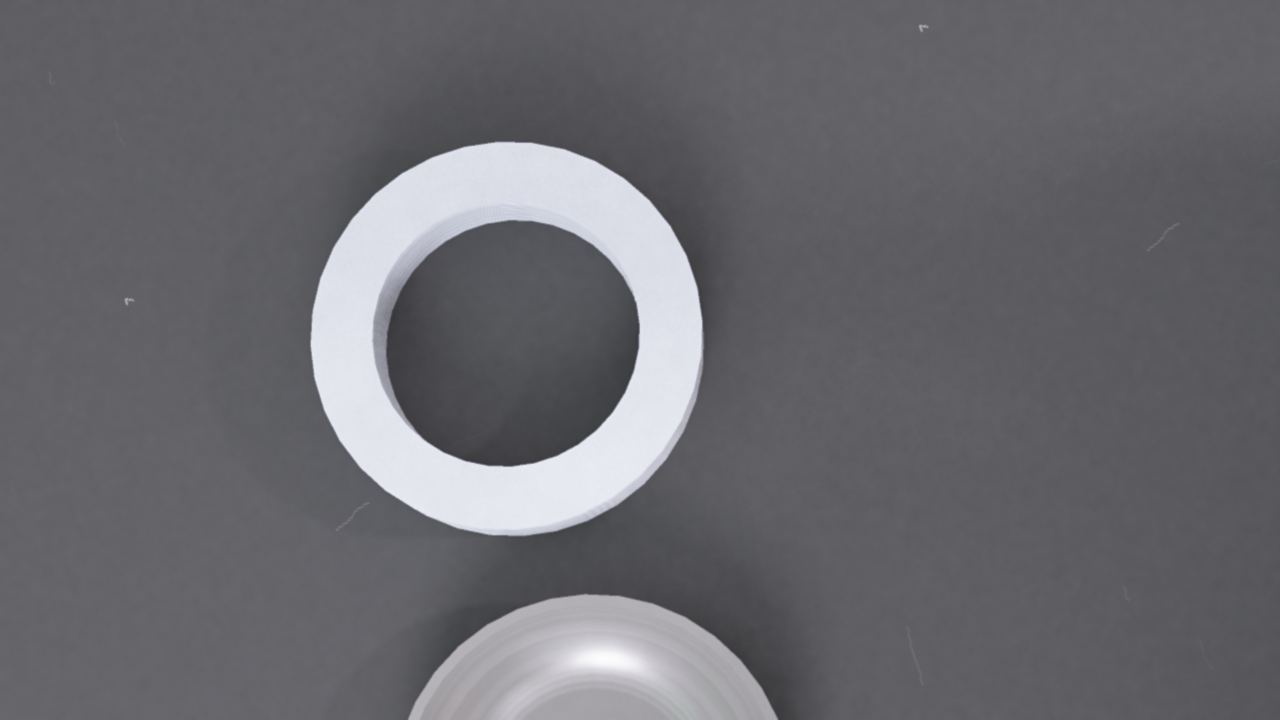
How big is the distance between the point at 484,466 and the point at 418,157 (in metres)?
0.101

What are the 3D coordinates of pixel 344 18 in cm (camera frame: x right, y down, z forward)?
(-8.9, -10.3, 66.0)

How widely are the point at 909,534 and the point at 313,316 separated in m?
0.181

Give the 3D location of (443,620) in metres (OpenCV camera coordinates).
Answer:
(-0.057, 0.075, 0.631)

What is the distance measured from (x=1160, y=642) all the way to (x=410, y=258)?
0.789ft

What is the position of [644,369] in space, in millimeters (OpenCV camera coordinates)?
(1, 3, 615)

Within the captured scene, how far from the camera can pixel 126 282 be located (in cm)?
65.1

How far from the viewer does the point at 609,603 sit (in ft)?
1.999

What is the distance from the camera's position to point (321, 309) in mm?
622

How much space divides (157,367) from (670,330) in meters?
0.154

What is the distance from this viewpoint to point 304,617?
0.633 metres

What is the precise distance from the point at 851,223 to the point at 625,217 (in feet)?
0.228

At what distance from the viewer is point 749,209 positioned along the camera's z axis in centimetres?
64.5

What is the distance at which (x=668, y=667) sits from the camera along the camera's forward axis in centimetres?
61.7

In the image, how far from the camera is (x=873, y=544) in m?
0.629

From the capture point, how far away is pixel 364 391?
0.618 meters

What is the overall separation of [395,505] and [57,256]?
127 millimetres

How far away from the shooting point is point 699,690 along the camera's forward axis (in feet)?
2.020
